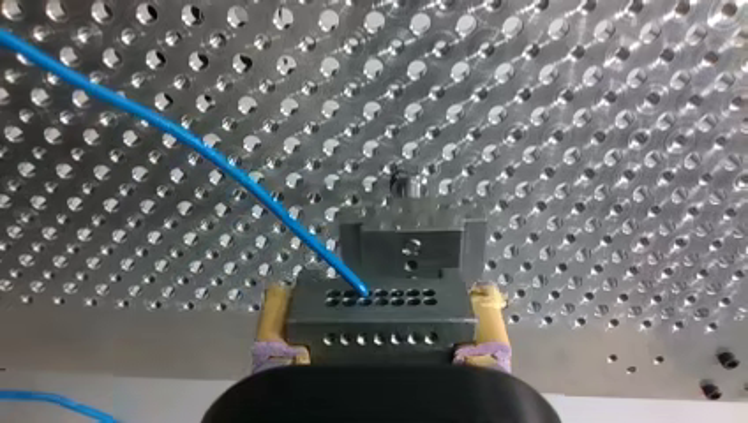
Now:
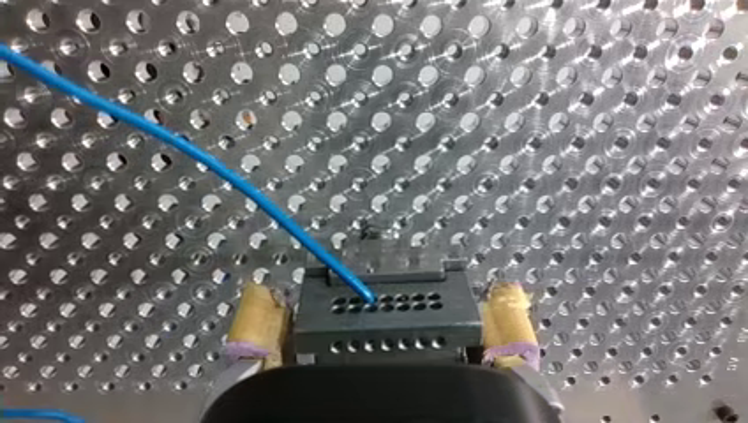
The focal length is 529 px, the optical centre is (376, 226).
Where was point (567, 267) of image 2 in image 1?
[587, 216]
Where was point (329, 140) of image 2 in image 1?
[364, 86]
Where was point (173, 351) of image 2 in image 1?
[215, 276]
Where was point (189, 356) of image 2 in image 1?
[228, 281]
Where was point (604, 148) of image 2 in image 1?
[635, 104]
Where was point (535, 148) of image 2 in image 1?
[567, 101]
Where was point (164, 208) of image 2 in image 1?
[209, 146]
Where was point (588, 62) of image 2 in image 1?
[628, 17]
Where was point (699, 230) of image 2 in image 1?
[722, 186]
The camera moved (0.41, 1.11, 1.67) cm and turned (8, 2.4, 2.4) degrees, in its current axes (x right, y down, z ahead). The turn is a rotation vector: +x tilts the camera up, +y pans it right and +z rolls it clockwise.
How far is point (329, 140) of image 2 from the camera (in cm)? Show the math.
Same point in image 1: (364, 86)
Lens distortion: small
With the camera's turn undone = (364, 86) rotated by (-8, -2.4, -2.4) degrees = (338, 164)
Shift in y = 164 - 140 = 24 px
Pixels from centre = 164 - 226 = -62 px
Depth = (focal length * move down - pixels from centre * move ahead) / shift = (529 * 1.11 - (-62) * 1.67) / 24 = (587.19 - (-103.54)) / 24 = 690.73 / 24 = 28.8 cm
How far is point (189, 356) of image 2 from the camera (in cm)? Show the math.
Same point in image 1: (228, 281)
Lens distortion: small
With the camera's turn undone = (228, 281) rotated by (-8, -2.4, -2.4) degrees = (204, 365)
Shift in x = 204 - 189 = 15 px
Pixels from centre = 204 - 376 = -172 px
Depth = (focal length * move right - pixels from centre * move ahead) / shift = (529 * 0.41 - (-172) * 1.67) / 15 = (216.89 - (-287.24)) / 15 = 504.13 / 15 = 33.6 cm
